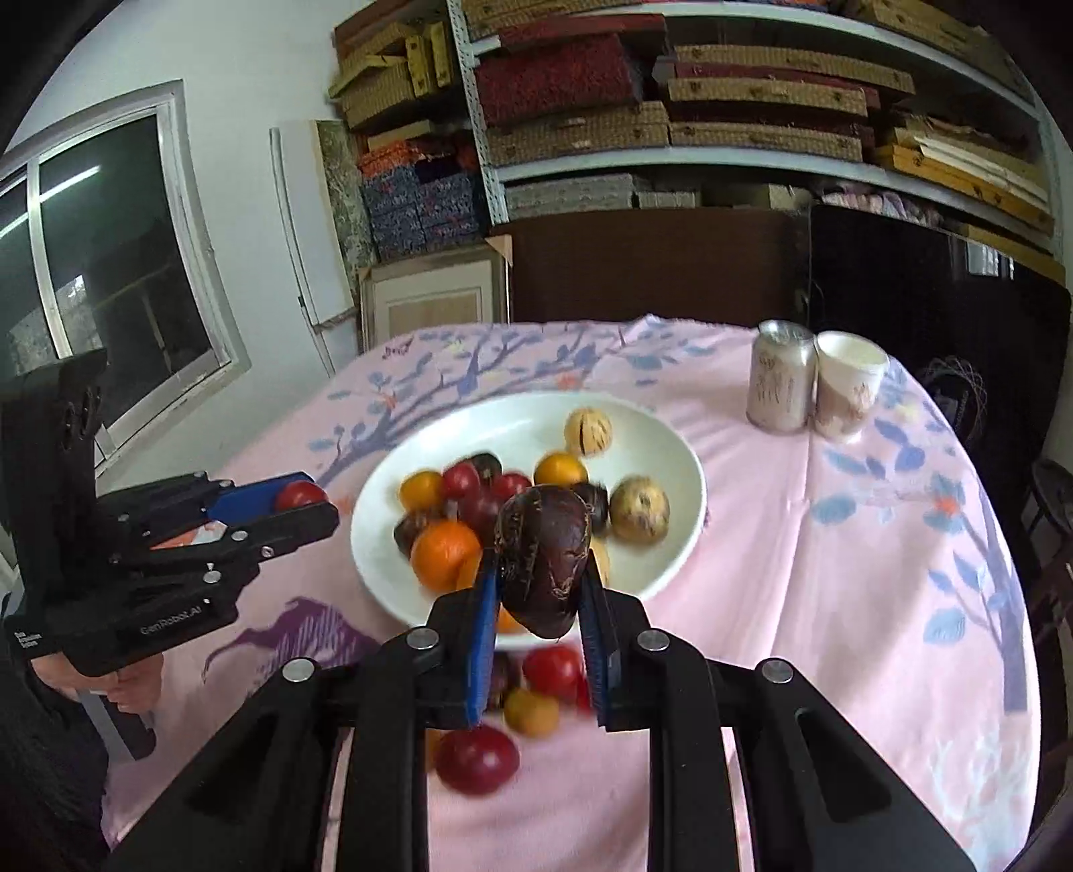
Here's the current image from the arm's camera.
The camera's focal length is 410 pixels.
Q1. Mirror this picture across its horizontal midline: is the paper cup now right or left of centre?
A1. Right.

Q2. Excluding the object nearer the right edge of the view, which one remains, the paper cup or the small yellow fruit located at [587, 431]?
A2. The small yellow fruit.

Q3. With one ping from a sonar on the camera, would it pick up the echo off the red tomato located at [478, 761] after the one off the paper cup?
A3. No.

